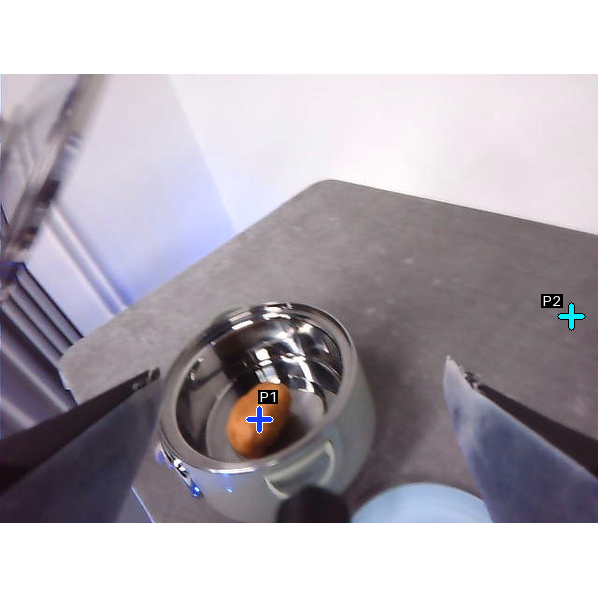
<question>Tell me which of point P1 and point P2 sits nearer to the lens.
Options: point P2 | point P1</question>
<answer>point P1</answer>
